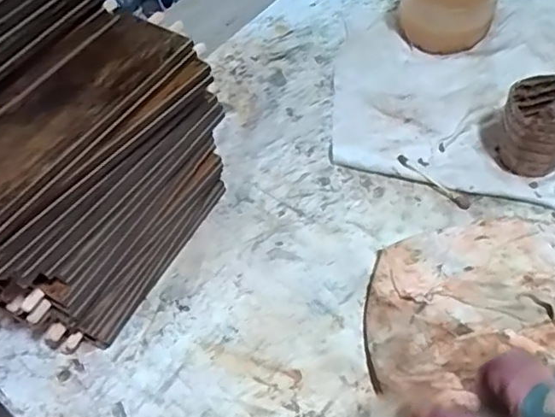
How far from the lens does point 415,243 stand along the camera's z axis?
18.62 inches

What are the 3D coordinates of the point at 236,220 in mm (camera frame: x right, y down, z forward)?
(-38, 11, 515)

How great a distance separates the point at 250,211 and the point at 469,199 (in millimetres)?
206

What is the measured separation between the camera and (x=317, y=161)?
54.5 centimetres

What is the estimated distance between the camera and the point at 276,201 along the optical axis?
522 mm

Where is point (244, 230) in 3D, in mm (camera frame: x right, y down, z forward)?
(-30, 21, 505)

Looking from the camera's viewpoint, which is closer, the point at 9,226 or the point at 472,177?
the point at 9,226

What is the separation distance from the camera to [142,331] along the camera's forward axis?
460 millimetres

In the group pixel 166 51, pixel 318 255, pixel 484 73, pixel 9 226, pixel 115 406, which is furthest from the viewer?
pixel 484 73

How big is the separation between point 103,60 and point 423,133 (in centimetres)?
31.2

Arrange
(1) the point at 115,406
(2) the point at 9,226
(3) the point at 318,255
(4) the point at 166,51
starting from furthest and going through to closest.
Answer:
(3) the point at 318,255
(1) the point at 115,406
(4) the point at 166,51
(2) the point at 9,226

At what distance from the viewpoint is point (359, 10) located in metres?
0.67

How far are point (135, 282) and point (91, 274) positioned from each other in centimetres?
5.6

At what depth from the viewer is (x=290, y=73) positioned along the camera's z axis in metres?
0.62

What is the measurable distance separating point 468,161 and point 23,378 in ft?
1.44

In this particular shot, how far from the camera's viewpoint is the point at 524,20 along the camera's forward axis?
1.927 ft

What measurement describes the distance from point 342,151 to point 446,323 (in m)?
0.21

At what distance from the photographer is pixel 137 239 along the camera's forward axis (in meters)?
0.43

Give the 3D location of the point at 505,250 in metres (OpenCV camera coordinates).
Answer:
(0.198, 0.037, 0.458)

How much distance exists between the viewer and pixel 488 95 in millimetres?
538

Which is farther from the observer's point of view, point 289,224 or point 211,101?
point 289,224

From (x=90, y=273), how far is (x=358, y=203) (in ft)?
0.81

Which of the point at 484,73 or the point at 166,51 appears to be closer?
the point at 166,51
